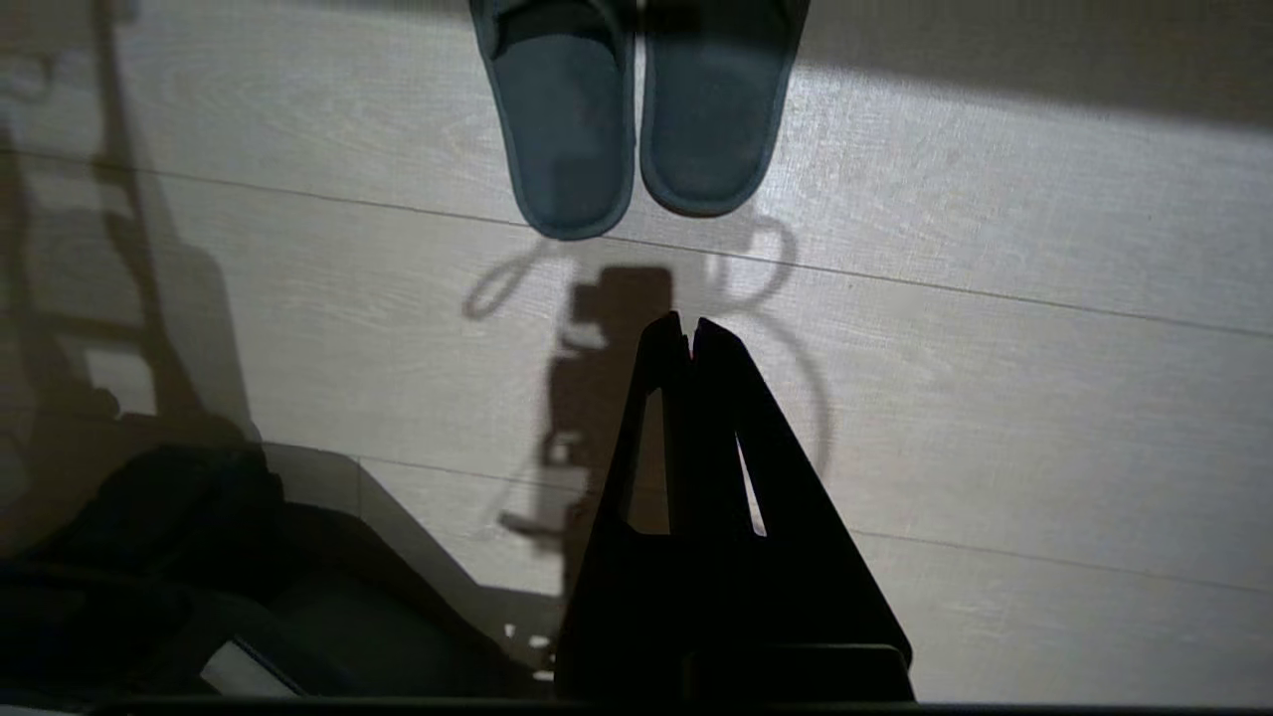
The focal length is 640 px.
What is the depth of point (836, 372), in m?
0.453
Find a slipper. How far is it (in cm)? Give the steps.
Location: (554, 43)
Edges: (500, 120), (632, 118)
Size in the image = √((632 - 500)² + (120 - 118)²) = 132 px
Real size ≈ 8.4 cm
Distance = focal length × real size / size in the image = 640 × 8.4 / 132 = 40.7 cm
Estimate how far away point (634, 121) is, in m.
0.403
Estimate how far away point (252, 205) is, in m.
0.437
